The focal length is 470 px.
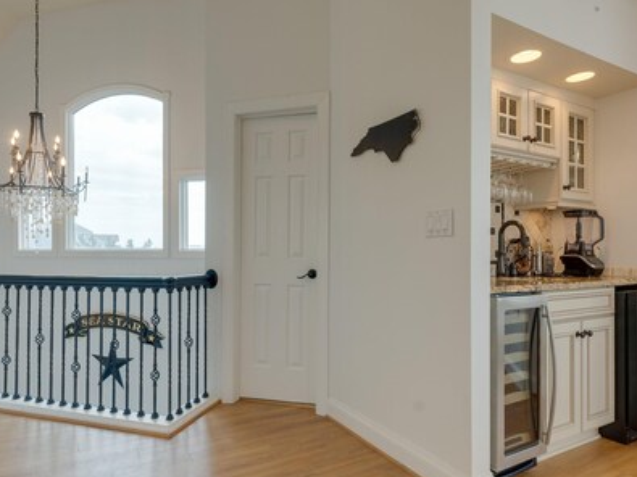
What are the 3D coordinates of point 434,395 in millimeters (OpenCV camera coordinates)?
(547, 747, 2150)

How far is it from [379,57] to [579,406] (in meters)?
2.24

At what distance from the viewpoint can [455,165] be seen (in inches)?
82.2

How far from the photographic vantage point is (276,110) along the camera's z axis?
3.39 meters

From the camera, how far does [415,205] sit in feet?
7.66

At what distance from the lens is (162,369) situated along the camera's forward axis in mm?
5355

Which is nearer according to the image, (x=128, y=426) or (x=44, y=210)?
(x=128, y=426)

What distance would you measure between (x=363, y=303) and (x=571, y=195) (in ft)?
5.34

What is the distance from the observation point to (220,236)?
11.2 ft

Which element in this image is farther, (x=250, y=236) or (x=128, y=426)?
(x=250, y=236)

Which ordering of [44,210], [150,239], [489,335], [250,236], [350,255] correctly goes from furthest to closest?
[150,239]
[44,210]
[250,236]
[350,255]
[489,335]

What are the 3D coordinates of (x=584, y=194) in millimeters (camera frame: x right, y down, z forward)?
(1821, -292, 3267)

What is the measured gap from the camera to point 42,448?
2.46m

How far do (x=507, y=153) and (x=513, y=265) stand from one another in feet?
2.49

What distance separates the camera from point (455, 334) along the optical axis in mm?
2039

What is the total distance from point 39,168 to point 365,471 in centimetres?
459

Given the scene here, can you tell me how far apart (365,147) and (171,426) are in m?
2.04

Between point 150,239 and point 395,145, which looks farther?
point 150,239

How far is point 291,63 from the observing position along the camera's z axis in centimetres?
338

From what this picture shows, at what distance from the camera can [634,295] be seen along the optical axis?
2.72 meters

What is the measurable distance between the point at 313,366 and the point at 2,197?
3.47 meters

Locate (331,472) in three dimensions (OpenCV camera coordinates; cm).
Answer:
(6, 117, 223)

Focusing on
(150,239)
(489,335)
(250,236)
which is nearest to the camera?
(489,335)
